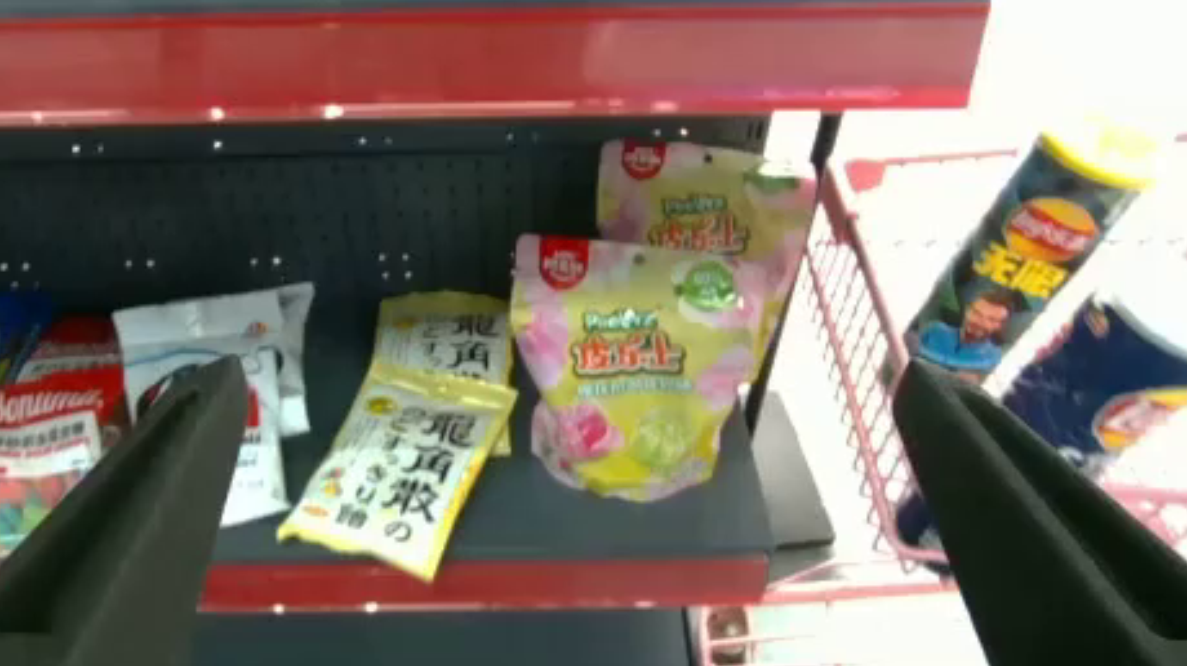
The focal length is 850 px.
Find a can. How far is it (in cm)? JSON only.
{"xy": [1082, 174], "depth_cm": 46.7}
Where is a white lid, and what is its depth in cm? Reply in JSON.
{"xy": [1167, 295], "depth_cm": 38.3}
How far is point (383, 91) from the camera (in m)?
0.340
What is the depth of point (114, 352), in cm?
78.8
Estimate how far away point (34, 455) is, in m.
0.680
